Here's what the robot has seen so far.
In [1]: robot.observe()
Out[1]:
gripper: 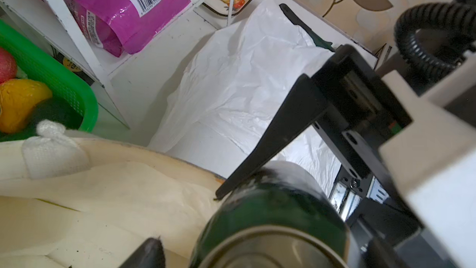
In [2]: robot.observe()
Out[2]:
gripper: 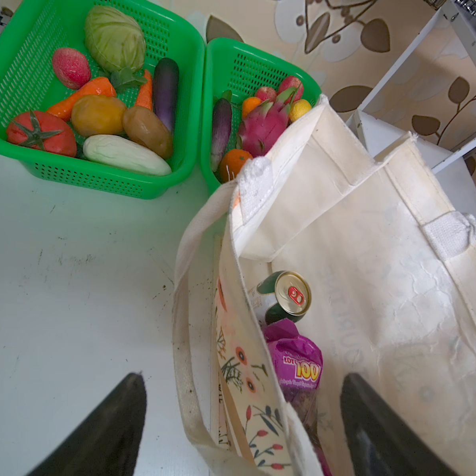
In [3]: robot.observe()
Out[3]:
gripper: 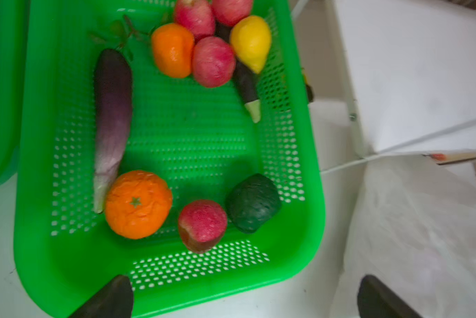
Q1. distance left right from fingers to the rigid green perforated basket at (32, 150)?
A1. Left: 16 centimetres

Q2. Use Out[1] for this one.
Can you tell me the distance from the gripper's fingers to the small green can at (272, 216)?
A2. About 2 centimetres

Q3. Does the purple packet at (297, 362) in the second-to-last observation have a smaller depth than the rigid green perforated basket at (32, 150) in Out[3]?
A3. No

